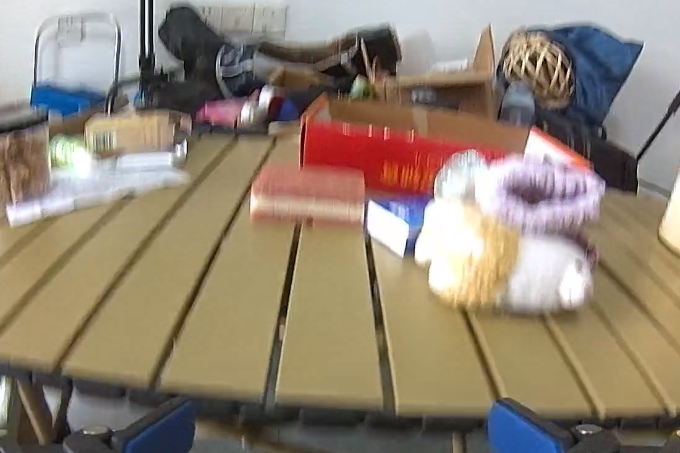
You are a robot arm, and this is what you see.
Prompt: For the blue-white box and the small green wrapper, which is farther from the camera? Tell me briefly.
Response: The small green wrapper is deeper.

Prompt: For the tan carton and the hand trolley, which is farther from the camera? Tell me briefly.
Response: The hand trolley is deeper.

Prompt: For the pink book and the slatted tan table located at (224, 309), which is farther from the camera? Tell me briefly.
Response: The pink book is deeper.

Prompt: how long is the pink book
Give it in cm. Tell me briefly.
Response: It measures roughly 9.9cm.

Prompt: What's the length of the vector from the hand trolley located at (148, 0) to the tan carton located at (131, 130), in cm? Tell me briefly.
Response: That's roughly 52.0cm.

